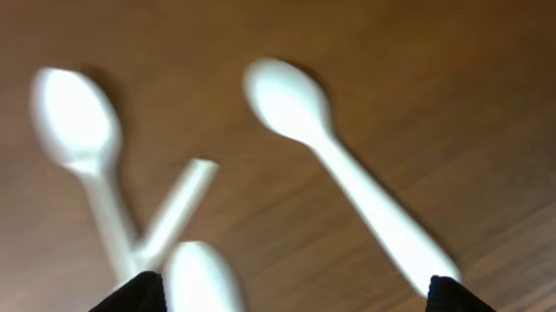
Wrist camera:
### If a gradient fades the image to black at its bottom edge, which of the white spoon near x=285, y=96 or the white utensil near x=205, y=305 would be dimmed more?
the white utensil

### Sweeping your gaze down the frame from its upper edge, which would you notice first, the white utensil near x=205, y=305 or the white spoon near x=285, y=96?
the white spoon

